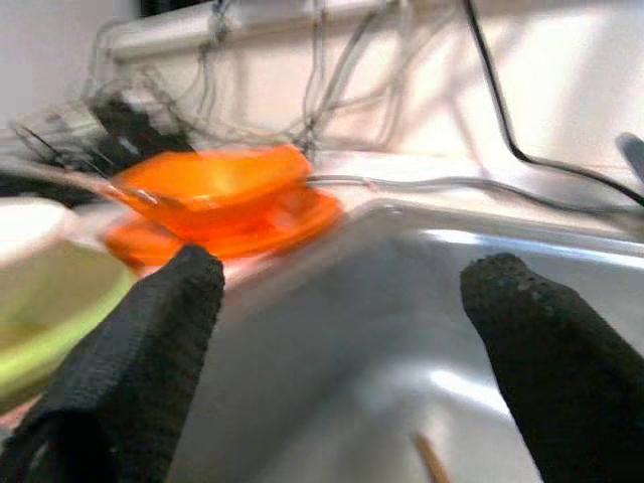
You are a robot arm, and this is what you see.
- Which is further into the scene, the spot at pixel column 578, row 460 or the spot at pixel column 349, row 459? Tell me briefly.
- The spot at pixel column 349, row 459 is more distant.
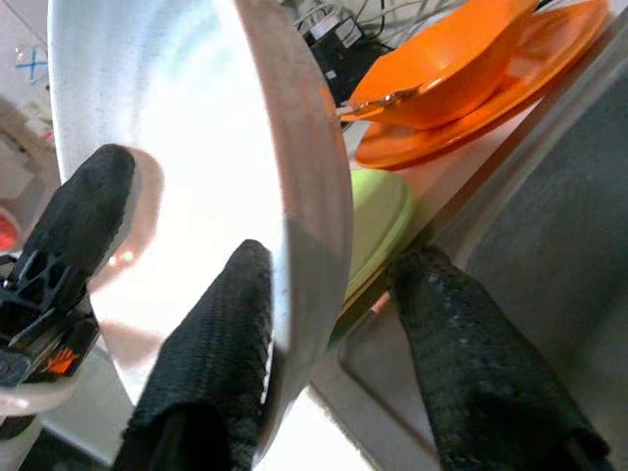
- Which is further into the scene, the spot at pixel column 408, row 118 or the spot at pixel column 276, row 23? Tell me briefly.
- The spot at pixel column 408, row 118 is more distant.
